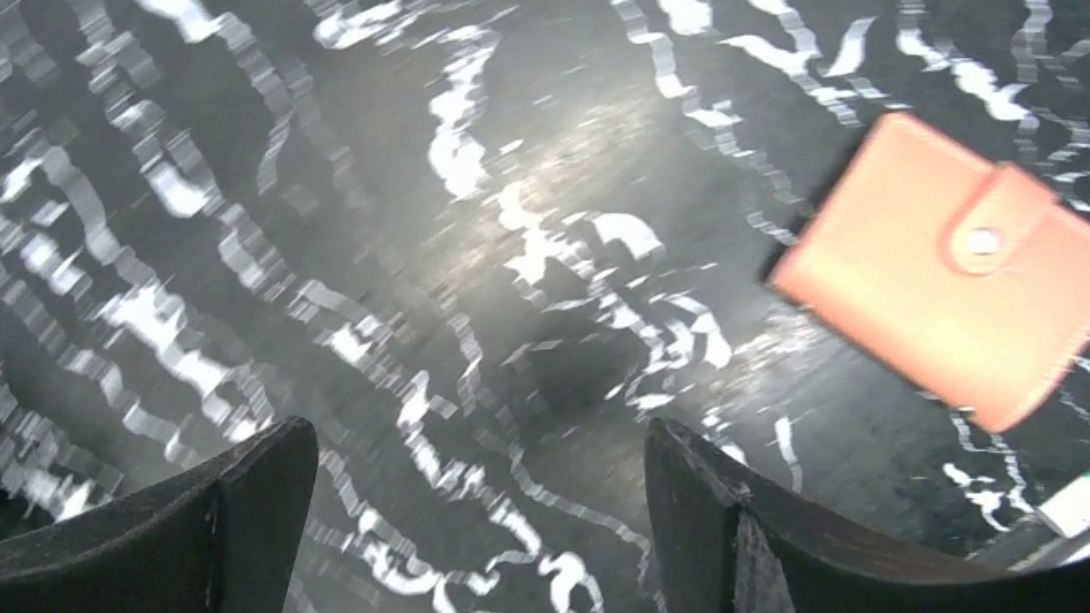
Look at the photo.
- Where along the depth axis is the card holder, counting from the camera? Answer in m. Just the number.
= 0.255
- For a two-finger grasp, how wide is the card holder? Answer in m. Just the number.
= 0.107
